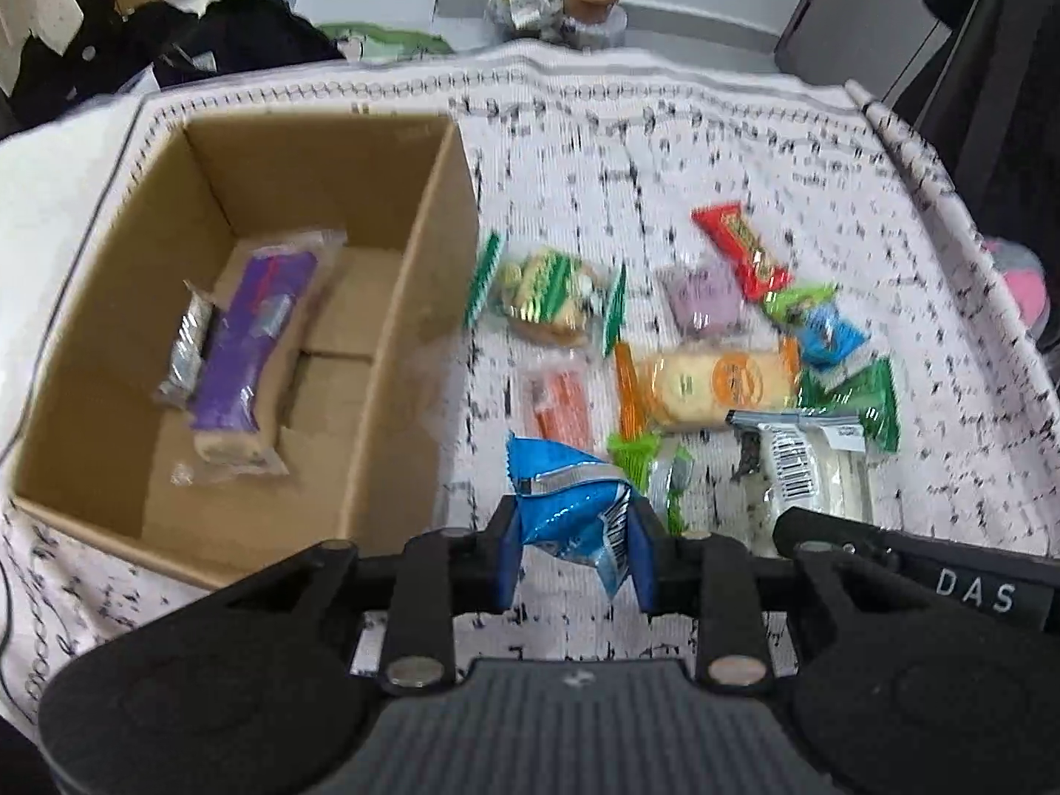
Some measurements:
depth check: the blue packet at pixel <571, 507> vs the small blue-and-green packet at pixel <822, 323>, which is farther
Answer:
the small blue-and-green packet
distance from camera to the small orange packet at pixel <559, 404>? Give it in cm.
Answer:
26.4 cm
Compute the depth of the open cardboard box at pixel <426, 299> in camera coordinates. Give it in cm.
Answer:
20.0 cm
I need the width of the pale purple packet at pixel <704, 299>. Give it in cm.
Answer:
4.2 cm
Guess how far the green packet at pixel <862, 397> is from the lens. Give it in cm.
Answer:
27.5 cm
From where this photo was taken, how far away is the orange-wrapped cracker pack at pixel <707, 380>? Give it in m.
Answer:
0.266 m
